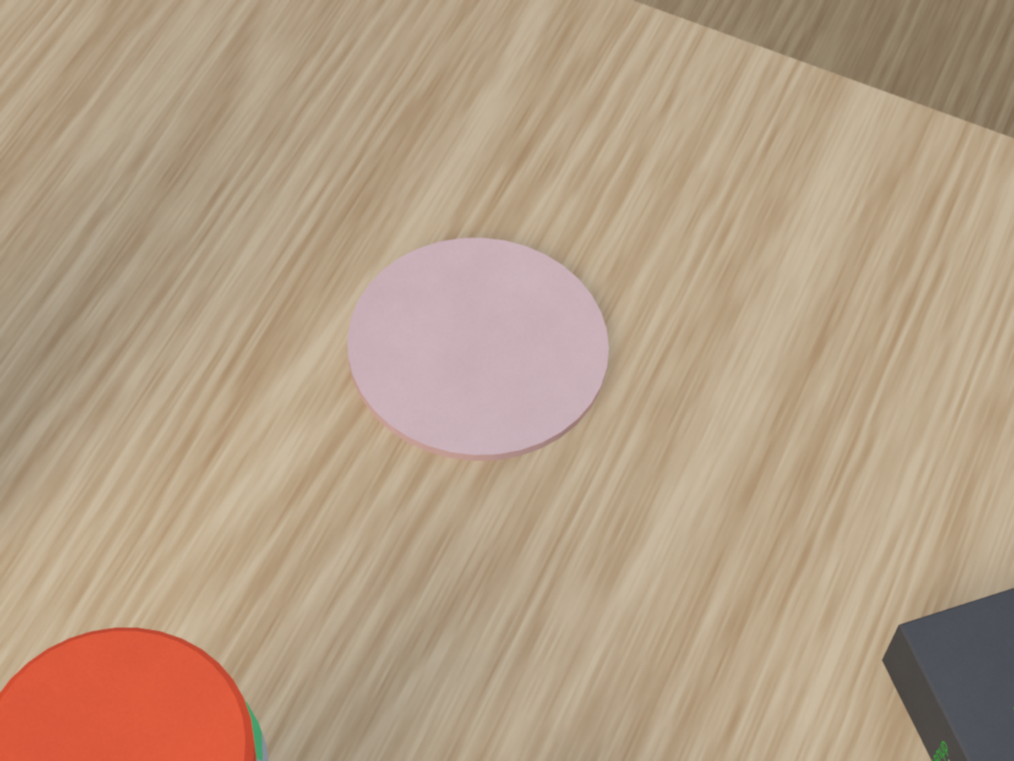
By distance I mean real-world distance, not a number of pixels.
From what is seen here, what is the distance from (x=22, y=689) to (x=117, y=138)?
305 millimetres

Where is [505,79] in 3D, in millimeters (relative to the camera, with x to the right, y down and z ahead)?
(0, -115, 774)

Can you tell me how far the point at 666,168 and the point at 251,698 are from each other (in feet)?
0.842

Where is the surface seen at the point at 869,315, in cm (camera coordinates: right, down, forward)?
(12.9, -2.3, 72.2)

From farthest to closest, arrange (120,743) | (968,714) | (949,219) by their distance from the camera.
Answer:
(949,219), (968,714), (120,743)

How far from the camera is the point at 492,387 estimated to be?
2.275 ft

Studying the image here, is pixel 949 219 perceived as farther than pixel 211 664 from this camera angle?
Yes

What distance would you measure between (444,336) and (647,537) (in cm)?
10.2

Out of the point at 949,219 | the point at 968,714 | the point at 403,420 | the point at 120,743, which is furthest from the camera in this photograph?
the point at 949,219

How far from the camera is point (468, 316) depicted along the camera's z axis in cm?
70.9

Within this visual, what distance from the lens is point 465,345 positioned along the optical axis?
0.702 metres

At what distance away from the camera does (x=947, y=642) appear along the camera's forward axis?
623 mm

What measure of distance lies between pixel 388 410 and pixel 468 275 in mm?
63

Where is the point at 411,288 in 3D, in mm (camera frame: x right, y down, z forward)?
(-33, -32, 714)

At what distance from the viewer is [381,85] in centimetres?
77.0

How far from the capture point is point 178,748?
0.487 meters

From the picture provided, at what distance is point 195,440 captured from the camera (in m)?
0.681

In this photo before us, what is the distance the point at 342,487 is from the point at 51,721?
0.650 ft

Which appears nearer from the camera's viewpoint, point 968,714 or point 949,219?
point 968,714

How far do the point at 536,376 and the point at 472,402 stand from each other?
2.4 centimetres

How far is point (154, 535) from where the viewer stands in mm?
661

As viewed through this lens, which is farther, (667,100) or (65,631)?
(667,100)

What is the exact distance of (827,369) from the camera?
709mm
